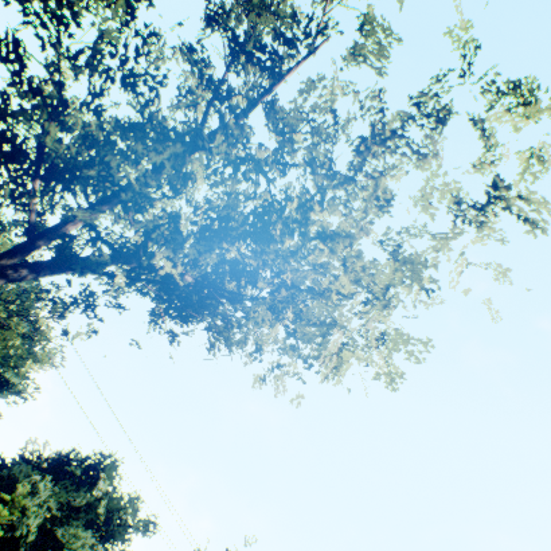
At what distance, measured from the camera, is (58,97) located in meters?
6.67

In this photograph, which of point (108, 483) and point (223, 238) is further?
point (108, 483)

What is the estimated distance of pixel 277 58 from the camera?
8905mm

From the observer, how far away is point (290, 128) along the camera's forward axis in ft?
35.4

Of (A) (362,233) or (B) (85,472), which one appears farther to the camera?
(B) (85,472)

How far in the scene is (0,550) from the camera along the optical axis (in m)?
62.1

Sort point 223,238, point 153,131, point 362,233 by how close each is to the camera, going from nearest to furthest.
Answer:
1. point 153,131
2. point 362,233
3. point 223,238

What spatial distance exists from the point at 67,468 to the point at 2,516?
17.6 meters

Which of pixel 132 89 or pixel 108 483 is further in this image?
pixel 108 483

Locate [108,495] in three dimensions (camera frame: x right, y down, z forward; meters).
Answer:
(-29.28, 38.61, 71.07)

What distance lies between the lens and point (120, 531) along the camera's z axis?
67.6 metres

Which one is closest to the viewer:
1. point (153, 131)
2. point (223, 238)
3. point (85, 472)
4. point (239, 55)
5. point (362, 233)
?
point (153, 131)

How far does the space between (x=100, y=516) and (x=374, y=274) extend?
7892cm

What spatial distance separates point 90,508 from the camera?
6999 centimetres

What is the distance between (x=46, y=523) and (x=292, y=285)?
7539cm

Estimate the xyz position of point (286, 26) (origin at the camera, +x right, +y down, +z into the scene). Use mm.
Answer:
(224, -5118, 9512)

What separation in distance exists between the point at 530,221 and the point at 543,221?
0.98ft

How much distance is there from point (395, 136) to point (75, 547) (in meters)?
73.4

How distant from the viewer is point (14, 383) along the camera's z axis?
61142mm

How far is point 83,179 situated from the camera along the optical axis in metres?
9.27

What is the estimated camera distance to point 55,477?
68.8m

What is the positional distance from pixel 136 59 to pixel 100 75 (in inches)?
33.0

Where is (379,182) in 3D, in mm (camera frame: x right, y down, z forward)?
(2557, -2235, 10952)
